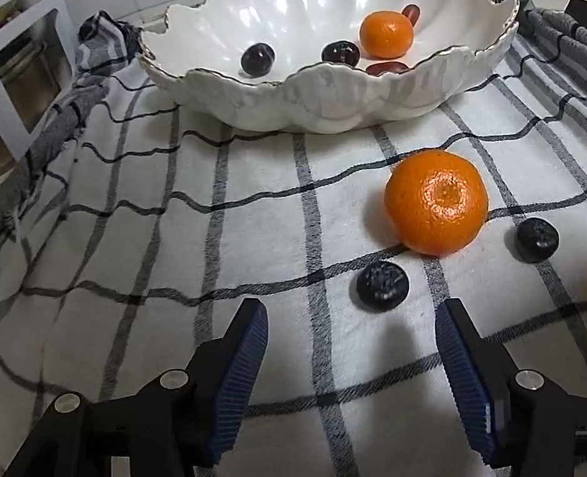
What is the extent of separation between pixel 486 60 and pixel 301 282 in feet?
0.517

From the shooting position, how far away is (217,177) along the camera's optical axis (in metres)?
0.228

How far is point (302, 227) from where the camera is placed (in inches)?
7.52

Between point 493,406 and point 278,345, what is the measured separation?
99 millimetres

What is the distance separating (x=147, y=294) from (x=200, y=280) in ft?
0.094

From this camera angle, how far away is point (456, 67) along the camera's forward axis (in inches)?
6.43

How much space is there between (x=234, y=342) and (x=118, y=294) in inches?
4.44

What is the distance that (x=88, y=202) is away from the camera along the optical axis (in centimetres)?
23.4

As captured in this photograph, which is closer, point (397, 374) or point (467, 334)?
point (467, 334)

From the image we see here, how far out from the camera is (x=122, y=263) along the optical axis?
196 millimetres

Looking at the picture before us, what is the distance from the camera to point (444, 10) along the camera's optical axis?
0.283 meters

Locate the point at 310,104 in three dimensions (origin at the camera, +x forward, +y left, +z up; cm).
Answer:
(17.7, -0.7, 6.4)

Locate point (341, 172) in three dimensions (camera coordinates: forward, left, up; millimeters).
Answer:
(212, -27, 37)

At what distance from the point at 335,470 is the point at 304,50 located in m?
0.313

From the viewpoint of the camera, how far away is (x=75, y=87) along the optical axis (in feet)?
1.074

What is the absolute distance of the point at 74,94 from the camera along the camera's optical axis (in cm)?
31.1

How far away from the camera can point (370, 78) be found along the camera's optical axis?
160 mm

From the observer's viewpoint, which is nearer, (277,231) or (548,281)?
(548,281)

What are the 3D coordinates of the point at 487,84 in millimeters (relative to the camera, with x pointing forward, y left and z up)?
(243, -142, 114)

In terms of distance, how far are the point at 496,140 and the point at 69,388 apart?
0.272 metres

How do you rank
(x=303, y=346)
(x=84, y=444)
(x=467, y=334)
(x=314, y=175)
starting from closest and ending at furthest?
1. (x=84, y=444)
2. (x=467, y=334)
3. (x=303, y=346)
4. (x=314, y=175)

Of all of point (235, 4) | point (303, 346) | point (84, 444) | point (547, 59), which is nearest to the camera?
point (84, 444)

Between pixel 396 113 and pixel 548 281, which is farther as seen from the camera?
pixel 396 113
